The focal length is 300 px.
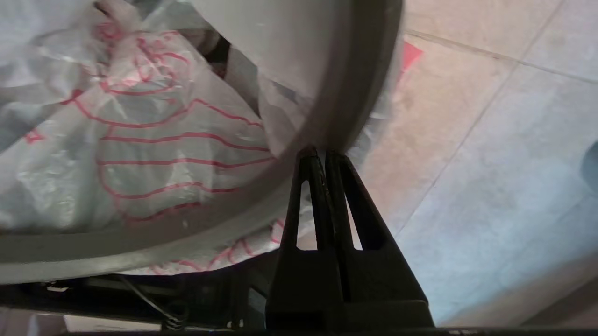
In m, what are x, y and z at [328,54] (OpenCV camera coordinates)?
(0.015, -0.061, 0.159)

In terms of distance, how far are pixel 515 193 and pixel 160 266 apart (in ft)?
1.916

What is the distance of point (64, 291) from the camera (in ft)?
0.907

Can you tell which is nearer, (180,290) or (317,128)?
(317,128)

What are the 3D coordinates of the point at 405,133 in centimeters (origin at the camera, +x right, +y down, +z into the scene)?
(15.6, -5.3, 44.7)

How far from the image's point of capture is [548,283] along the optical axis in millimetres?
727

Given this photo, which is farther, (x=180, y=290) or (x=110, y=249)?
(x=180, y=290)

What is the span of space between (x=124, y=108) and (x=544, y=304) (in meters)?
1.060

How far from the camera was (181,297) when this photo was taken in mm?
306

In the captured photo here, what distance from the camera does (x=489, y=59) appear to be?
377 millimetres

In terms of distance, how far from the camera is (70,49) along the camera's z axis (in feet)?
0.571

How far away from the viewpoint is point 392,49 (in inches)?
5.55

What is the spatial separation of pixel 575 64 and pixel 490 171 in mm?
184

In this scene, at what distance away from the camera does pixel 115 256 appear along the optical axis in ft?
0.576

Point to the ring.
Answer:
(354, 93)

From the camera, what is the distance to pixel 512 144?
461 mm

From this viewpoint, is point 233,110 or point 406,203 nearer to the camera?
point 233,110

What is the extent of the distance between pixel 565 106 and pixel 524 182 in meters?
0.145
